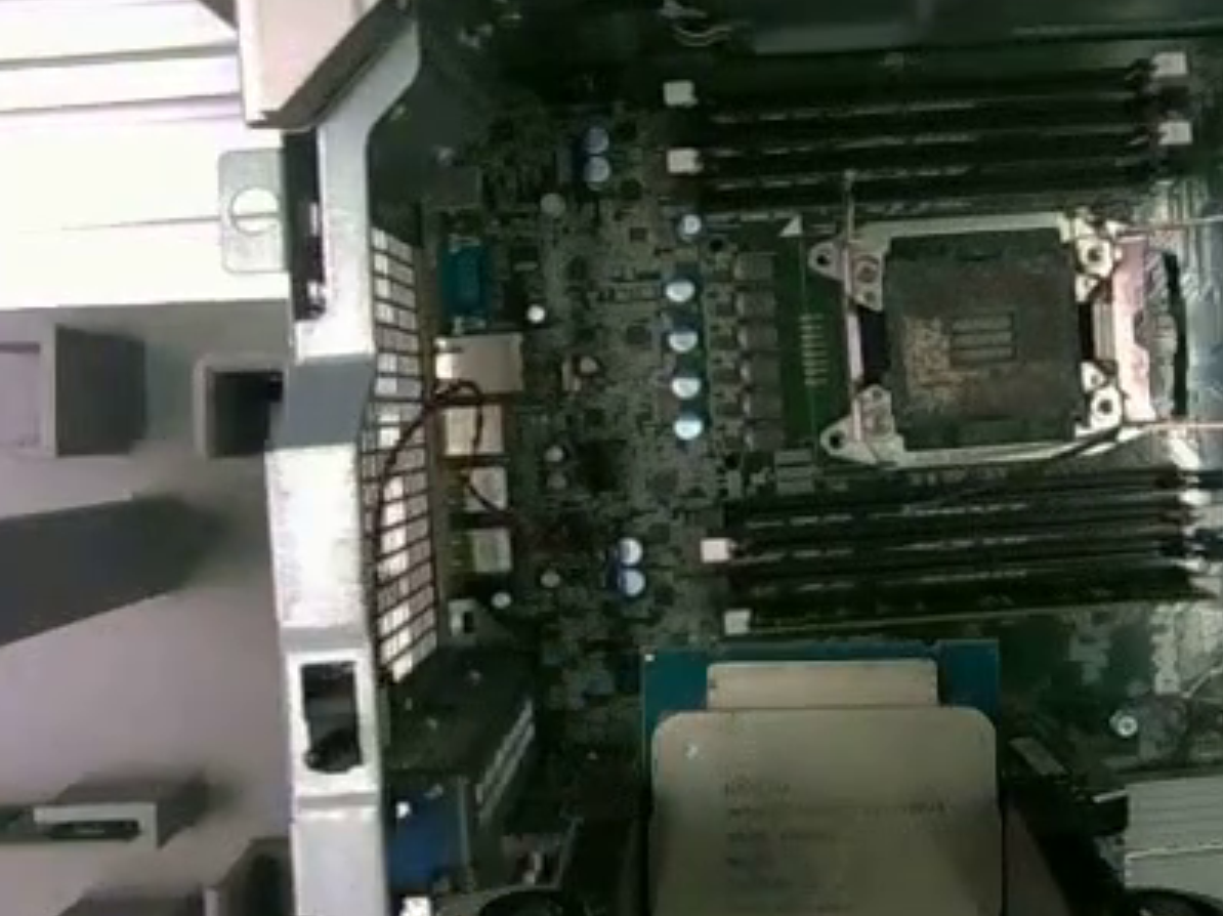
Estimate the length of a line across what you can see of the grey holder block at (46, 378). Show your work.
Real size ≈ 3.6 cm
Edge pixels: (46, 327), (46, 453)
Size in the image = 453 - 327 = 126 px
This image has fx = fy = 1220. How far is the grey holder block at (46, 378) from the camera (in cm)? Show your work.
Distance = focal length * real size / size in the image = 1220 * 3.6 / 126 = 34.9 cm
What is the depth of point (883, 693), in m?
0.15
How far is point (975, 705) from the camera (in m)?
0.15
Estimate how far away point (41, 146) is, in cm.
38.9
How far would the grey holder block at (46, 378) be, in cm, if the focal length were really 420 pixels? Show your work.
Distance = focal length * real size / size in the image = 420 * 3.6 / 126 = 12.0 cm
